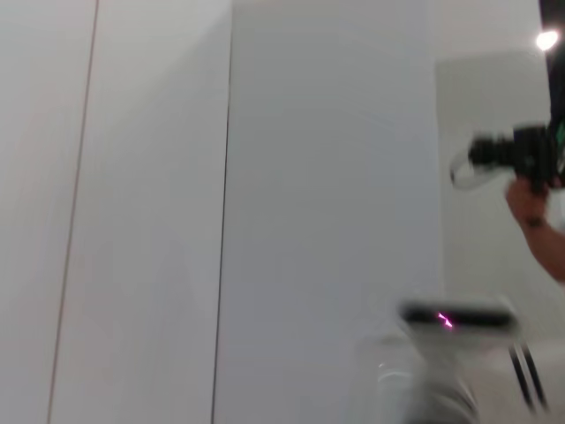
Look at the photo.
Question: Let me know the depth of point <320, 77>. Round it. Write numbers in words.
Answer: Thirty-seven inches

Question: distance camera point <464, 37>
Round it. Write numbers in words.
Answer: Sixty-eight inches

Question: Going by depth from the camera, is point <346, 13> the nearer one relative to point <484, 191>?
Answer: Yep

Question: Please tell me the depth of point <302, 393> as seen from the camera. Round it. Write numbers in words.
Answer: Thirty-three inches

